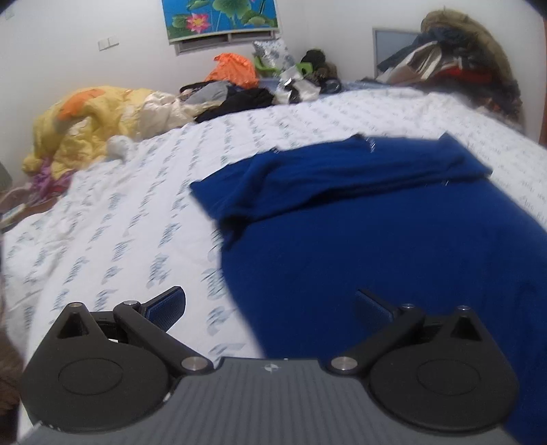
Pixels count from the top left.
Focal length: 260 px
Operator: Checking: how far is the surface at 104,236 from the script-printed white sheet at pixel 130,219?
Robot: Close to 0.047 meters.
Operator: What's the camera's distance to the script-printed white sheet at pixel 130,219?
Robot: Close to 0.339 meters.
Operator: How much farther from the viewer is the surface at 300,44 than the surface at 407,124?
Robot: I'd say 1.837 meters.
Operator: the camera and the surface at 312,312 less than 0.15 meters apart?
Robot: No.
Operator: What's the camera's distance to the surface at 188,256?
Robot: 0.261 meters or so.
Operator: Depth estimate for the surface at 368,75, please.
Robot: The depth is 2.173 meters.
